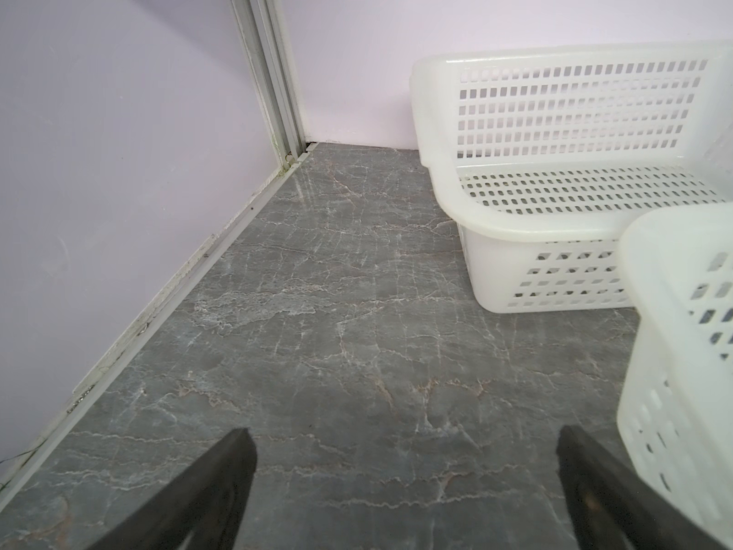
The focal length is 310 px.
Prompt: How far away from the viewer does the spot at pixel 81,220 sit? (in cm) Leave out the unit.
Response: 24.5

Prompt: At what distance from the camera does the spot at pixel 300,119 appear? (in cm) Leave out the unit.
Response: 45.5

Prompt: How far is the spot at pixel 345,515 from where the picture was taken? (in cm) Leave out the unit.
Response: 15.5

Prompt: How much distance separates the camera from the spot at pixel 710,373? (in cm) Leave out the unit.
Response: 7.0

